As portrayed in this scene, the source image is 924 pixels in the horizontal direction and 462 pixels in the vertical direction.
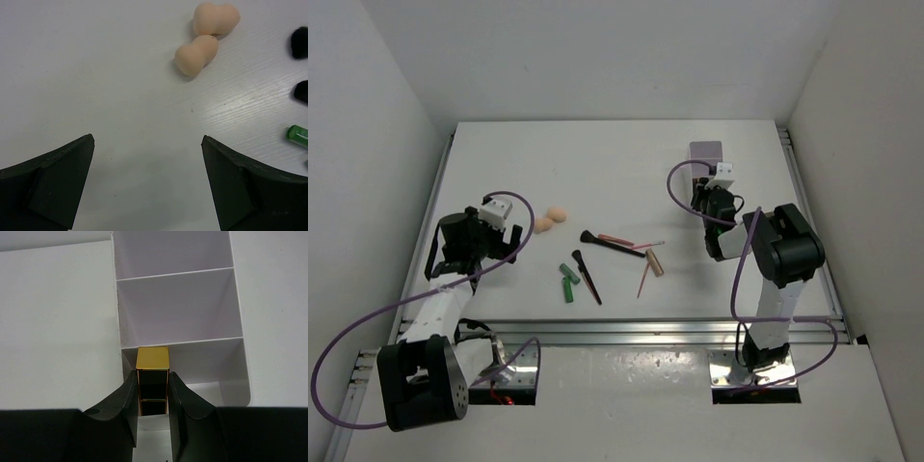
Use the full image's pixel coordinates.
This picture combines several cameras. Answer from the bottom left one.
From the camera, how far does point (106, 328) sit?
27.3 cm

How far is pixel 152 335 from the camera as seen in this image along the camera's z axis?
0.726 feet

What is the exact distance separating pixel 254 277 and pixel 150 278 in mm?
226

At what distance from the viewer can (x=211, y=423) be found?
0.141 ft

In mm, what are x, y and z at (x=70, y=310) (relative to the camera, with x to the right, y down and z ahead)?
(-138, -61, 298)

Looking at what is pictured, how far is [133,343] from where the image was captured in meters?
0.198

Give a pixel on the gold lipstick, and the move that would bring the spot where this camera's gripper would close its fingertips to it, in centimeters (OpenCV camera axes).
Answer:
[153,370], offset (0.0, -0.7, -2.5)

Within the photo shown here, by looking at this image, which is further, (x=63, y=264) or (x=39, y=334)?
(x=63, y=264)

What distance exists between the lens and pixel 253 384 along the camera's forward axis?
21.4cm

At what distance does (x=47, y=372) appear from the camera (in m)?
0.245

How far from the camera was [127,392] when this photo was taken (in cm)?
10.1

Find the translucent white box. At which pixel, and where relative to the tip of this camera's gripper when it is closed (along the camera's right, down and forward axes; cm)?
(180,304), offset (2.5, -6.3, 2.7)

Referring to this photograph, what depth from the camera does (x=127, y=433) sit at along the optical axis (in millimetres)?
81

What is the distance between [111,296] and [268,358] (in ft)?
0.797

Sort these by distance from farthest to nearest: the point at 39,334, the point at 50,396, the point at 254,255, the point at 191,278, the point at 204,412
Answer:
1. the point at 254,255
2. the point at 39,334
3. the point at 50,396
4. the point at 191,278
5. the point at 204,412

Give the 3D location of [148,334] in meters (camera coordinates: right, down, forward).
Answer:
(-0.010, -0.016, 0.219)

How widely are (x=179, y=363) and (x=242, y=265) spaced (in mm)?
247

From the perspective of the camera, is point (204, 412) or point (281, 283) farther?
point (281, 283)

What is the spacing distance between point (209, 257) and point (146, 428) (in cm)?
17.7
